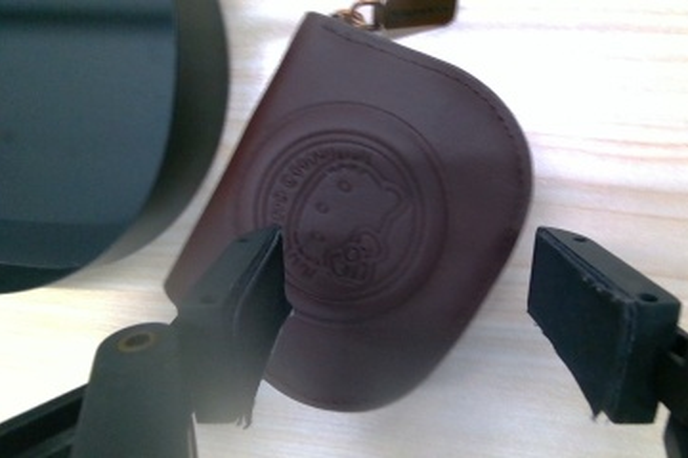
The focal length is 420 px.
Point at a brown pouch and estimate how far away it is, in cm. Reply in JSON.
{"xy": [379, 165], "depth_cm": 11.4}
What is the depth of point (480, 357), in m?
0.148
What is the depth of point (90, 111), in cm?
14.6
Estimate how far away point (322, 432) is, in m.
0.158
